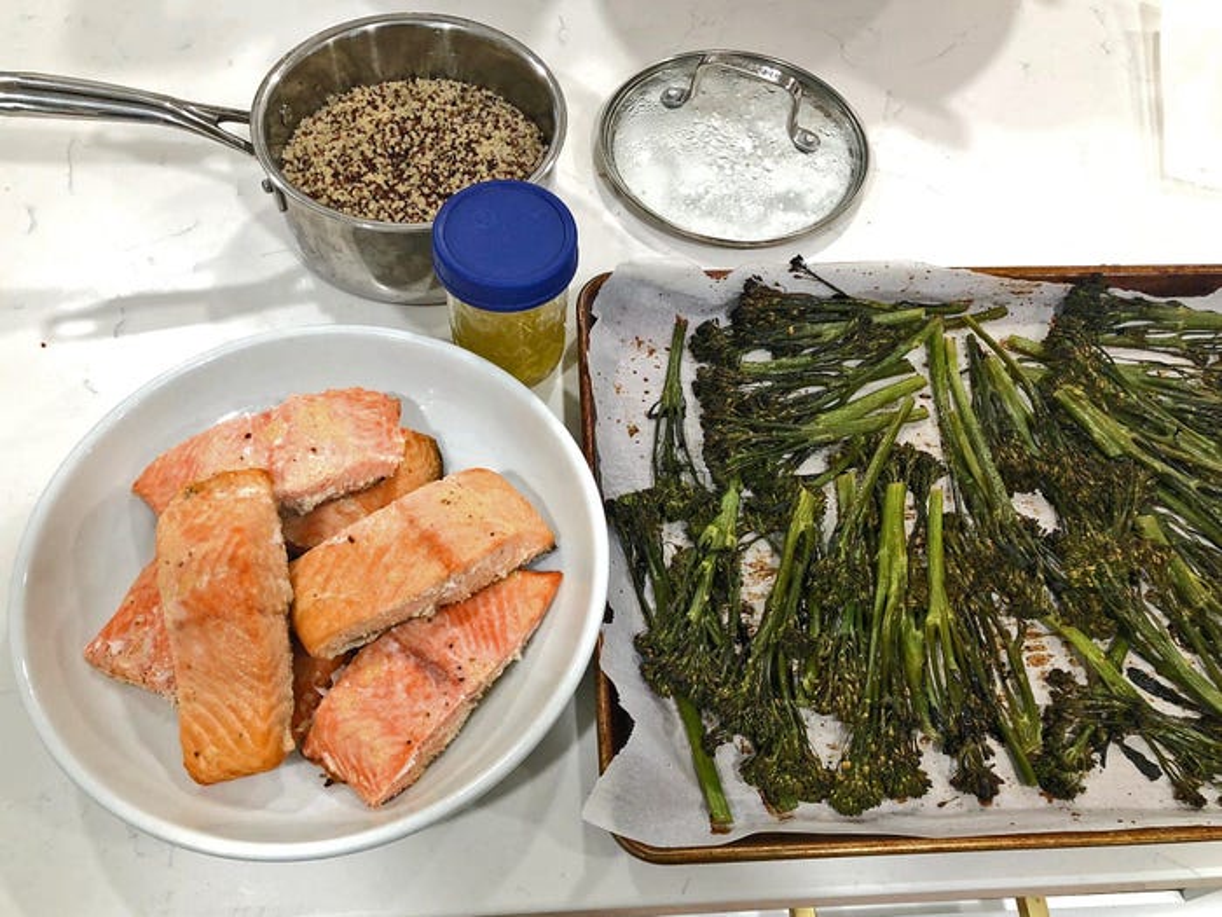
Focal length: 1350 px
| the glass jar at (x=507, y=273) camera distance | 71.1 centimetres |
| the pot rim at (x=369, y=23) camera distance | 85.9 centimetres |
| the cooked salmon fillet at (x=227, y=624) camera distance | 64.4 centimetres |
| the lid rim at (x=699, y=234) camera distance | 90.1 centimetres |
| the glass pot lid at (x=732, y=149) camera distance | 94.1 centimetres |
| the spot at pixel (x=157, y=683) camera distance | 66.5 centimetres |
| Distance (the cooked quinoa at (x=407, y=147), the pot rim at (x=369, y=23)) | 8.5 centimetres |
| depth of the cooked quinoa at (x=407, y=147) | 85.3 centimetres |
